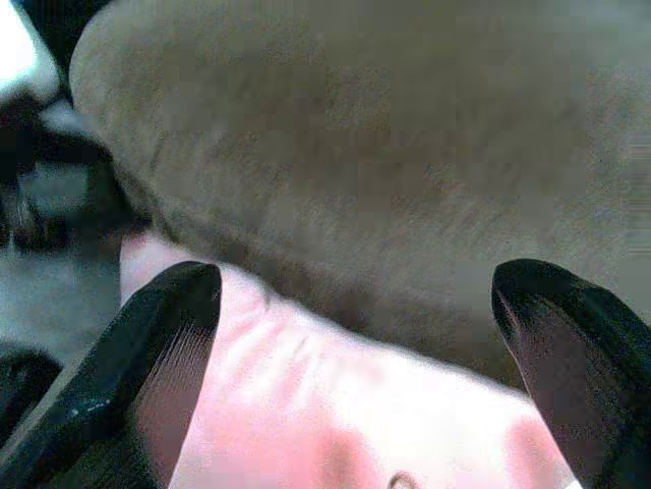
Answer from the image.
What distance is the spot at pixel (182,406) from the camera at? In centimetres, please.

7.6 centimetres

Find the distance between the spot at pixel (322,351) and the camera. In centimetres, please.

20.9 centimetres

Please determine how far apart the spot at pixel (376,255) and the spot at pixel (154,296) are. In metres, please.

0.148 metres

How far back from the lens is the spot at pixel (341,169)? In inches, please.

8.7 inches

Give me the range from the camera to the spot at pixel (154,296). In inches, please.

3.0 inches

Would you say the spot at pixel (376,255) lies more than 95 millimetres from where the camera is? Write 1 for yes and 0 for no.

1

